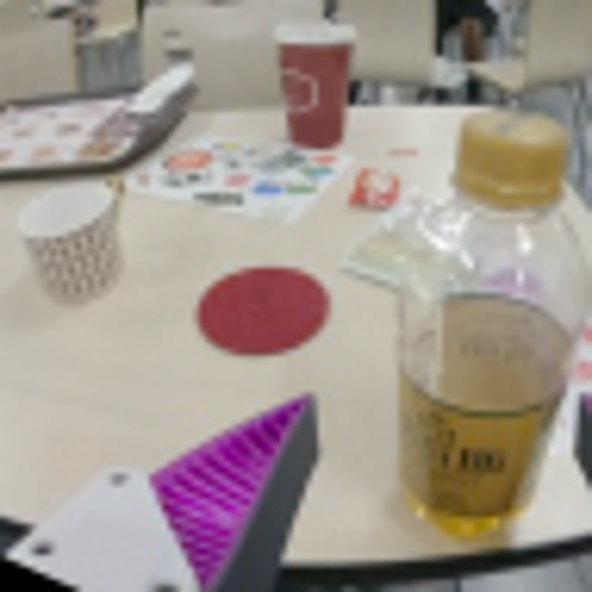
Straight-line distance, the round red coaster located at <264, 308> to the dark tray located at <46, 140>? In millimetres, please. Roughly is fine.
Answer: 487
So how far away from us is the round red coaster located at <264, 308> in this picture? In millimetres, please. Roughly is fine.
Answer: 369
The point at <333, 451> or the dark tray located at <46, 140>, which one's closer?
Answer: point at <333, 451>
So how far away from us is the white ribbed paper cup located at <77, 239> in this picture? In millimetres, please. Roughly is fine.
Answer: 362
